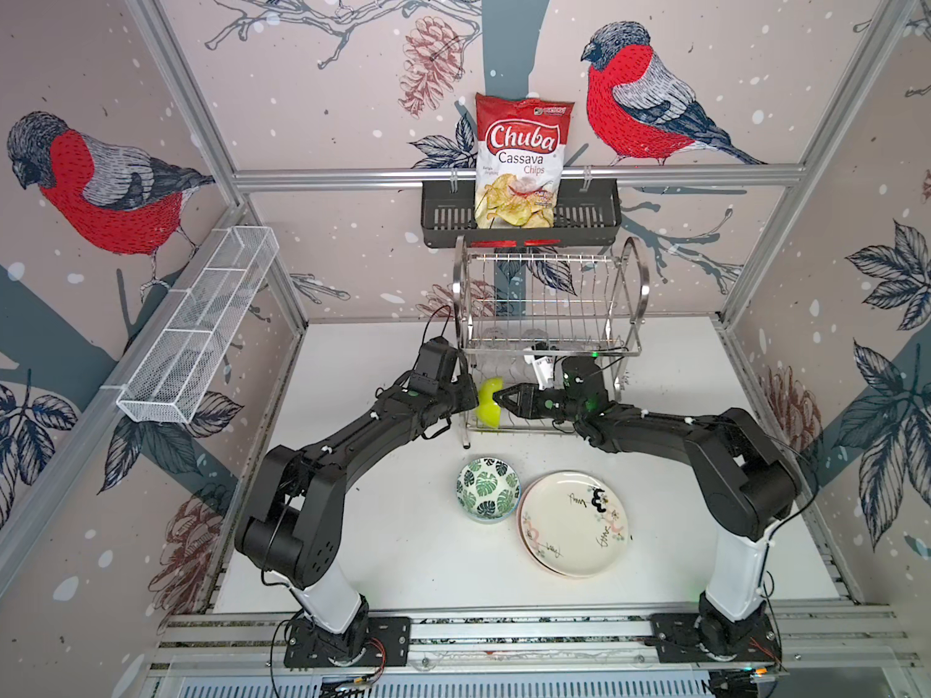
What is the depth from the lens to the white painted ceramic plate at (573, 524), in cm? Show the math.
Real size ≈ 20.9 cm
Edge pixels: (517, 524), (629, 524)
Size in the image = 629 - 517 = 112 px
Focal length ≈ 450 px
Distance = focal length * real size / size in the image = 450 * 20.9 / 112 = 84.0 cm
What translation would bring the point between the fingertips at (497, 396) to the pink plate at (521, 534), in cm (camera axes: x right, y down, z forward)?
4.2, 24.5, -8.8
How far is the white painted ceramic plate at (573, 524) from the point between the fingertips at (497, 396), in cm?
28.3
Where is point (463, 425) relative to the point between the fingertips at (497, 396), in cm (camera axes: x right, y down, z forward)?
-7.1, 6.1, 1.6
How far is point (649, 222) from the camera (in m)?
1.058
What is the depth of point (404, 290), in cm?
122.1
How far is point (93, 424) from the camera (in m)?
0.602
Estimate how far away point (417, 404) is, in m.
0.661
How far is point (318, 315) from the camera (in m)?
1.264
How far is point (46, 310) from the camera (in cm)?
58.5
